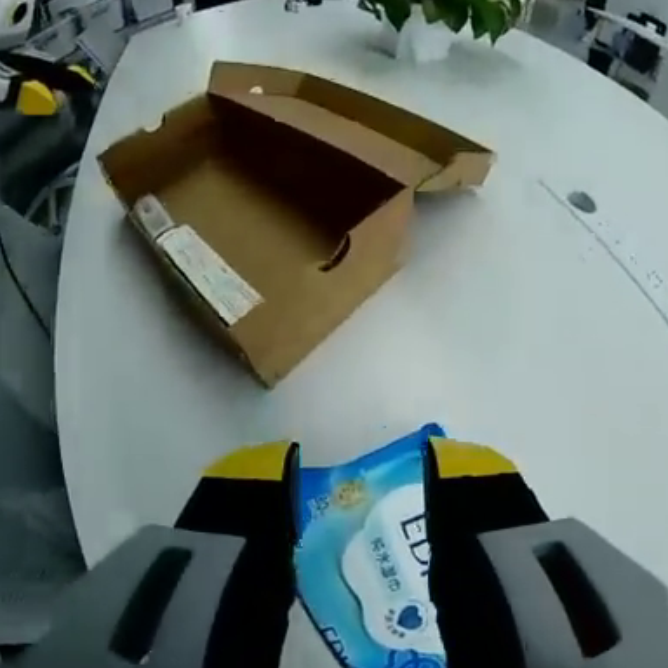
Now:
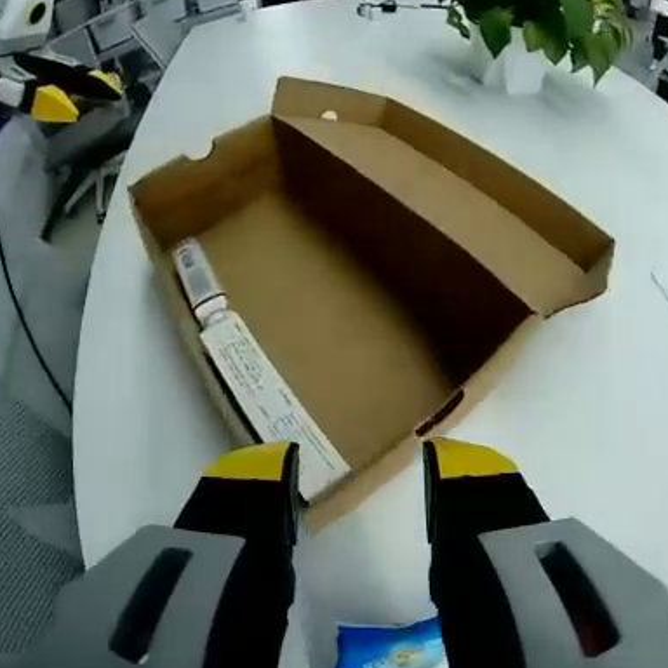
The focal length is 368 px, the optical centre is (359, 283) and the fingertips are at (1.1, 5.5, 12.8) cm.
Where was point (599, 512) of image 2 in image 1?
[521, 380]
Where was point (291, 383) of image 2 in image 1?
[228, 261]
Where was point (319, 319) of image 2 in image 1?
[253, 238]
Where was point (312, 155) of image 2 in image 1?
[243, 119]
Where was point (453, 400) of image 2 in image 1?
[344, 247]
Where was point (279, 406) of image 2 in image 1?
[220, 277]
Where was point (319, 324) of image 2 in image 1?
[253, 241]
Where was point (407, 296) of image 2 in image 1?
[322, 211]
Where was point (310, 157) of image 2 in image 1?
[242, 121]
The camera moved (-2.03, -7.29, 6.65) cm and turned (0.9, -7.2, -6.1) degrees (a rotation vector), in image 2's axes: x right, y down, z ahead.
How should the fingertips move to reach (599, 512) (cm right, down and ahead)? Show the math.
In image 1: (521, 380)
Lens distortion: too large to triangulate
Depth by eye ≈ 17.6 cm
Right of the camera ≈ 16.5 cm
Down from the camera ≈ 15.8 cm
Offset = (right, down, depth) - fingertips = (16.5, 15.8, 17.6) - (1.1, 5.5, 12.8) = (15.4, 10.3, 4.8) cm
Would the fingertips close on that exact spot? no
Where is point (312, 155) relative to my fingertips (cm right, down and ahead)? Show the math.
In image 1: (243, 119)
Lens distortion: too large to triangulate
Depth by eye ≈ 29.2 cm
Right of the camera ≈ -4.0 cm
Down from the camera ≈ -10.7 cm
Offset = (right, down, depth) - fingertips = (-4.0, -10.7, 29.2) - (1.1, 5.5, 12.8) = (-5.1, -16.2, 16.4) cm
Would the fingertips close on that exact spot? no
